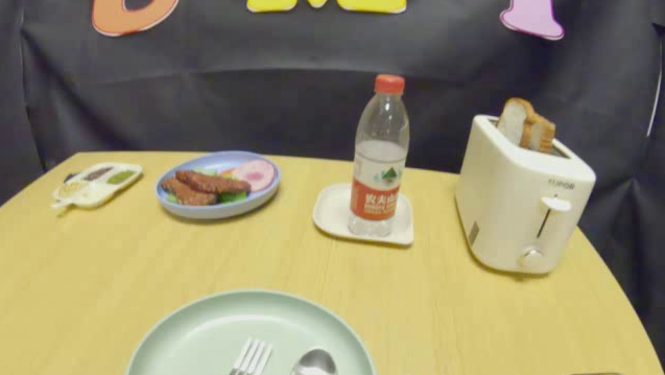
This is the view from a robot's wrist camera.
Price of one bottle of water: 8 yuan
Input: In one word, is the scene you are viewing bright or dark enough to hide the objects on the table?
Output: Bright
Input: Distance of the bottle at pixel (380, 154) relative to the fork at pixel (250, 365) in cm? Answer in a sentence.
Output: That's roughly 27.3 cm.
Input: Tell me: the plate at pixel (189, 342) or the toaster at pixel (521, 195), which is nearer the camera? Answer in a sentence.
Output: I'd say the plate.
Input: What is the direct line distance between the plate at pixel (189, 342) and the counter at pixel (43, 295) in cm? Tell me briefly.
Output: Roughly 24.2 cm in a straight line.
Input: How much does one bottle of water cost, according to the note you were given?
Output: 8 yuan
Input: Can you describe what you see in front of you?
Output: A light wooden table holds a white toaster with bread, a red-capped bottle on a small dish, a plate of food, a divided dish of seasonings, and a green plate with a fork and spoon, all in front of a dark cloth backdrop.
